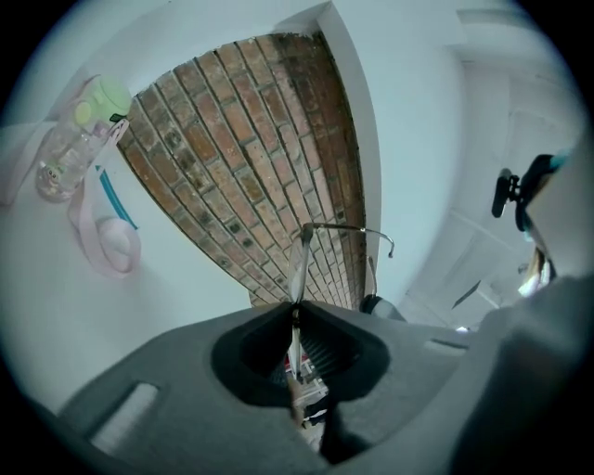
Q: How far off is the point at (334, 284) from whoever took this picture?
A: About 107.8 cm.
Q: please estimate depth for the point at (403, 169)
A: About 47.9 cm.
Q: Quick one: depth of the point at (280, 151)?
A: About 41.4 cm.
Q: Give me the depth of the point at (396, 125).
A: About 35.1 cm.
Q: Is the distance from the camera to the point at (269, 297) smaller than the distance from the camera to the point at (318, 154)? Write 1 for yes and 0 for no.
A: 0
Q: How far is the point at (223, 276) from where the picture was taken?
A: About 49.7 cm.
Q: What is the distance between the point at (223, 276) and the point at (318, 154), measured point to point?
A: About 59.1 cm.
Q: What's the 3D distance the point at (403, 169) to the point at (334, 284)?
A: About 91.6 cm.
